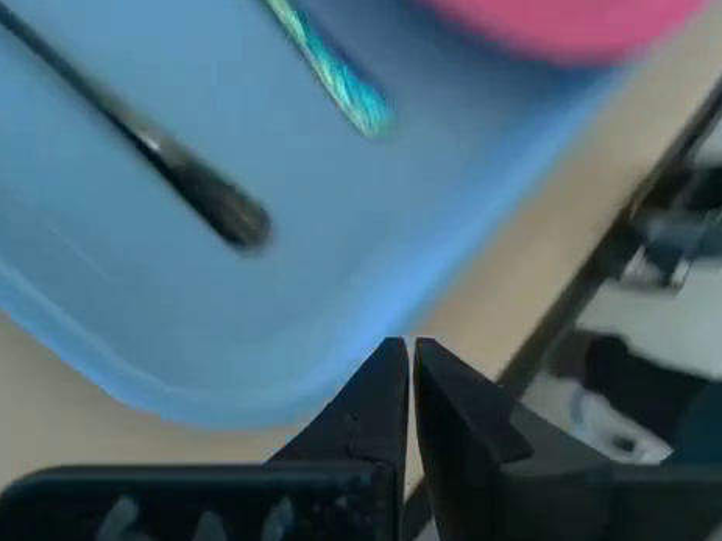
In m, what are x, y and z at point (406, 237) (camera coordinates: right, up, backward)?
(0.018, 0.013, -0.206)

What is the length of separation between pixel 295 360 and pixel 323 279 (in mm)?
33

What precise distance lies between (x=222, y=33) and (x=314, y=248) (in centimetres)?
8.1

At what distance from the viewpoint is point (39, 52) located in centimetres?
14.9

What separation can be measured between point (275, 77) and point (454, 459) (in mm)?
151

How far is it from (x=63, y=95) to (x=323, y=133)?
0.085m

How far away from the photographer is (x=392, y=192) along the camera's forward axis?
0.670ft

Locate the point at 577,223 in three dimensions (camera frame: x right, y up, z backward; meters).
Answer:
(0.110, 0.024, -0.255)

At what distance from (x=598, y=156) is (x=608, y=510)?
256 mm

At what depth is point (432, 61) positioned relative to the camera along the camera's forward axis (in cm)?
20.7

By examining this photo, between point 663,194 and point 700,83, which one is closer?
point 663,194

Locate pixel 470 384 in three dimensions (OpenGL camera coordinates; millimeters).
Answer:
(18, -18, -81)

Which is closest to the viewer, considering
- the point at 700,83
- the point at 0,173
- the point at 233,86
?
the point at 0,173

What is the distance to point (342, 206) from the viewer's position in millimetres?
195

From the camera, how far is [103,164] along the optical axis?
159 mm

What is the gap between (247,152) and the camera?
0.585 feet

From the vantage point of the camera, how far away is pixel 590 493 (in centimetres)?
3.8

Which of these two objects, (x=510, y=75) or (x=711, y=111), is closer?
(x=510, y=75)

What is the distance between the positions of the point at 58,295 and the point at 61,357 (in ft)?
0.072

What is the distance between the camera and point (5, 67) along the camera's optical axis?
14.6cm

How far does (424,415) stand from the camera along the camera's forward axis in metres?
0.090

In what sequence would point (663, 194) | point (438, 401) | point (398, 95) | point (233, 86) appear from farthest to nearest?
1. point (663, 194)
2. point (398, 95)
3. point (233, 86)
4. point (438, 401)
